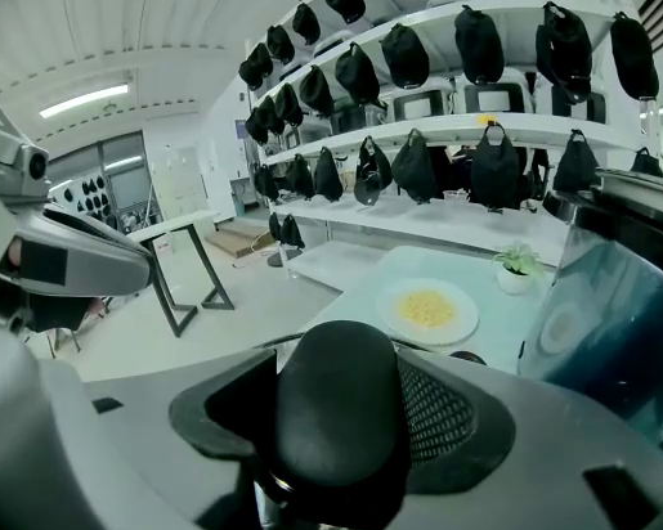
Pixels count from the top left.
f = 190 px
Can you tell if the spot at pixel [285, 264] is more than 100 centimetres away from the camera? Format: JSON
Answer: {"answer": true}
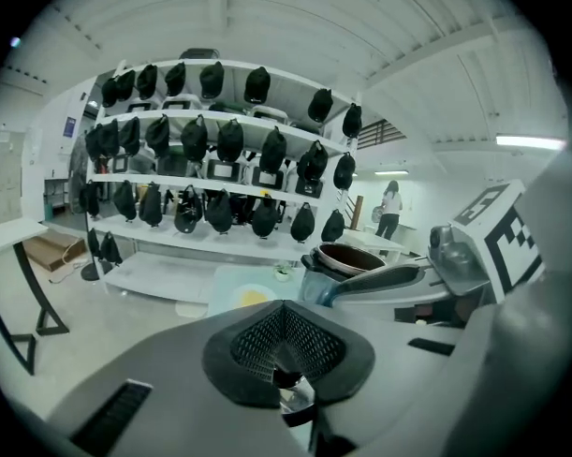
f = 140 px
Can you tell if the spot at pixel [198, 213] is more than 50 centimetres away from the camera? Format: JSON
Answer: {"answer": true}
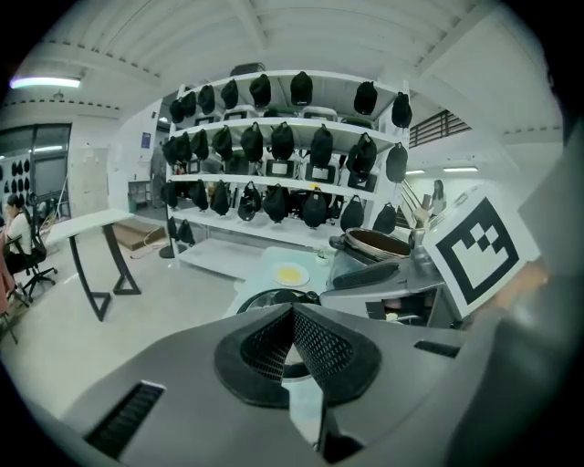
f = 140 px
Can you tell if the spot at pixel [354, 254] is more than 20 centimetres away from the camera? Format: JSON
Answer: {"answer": true}
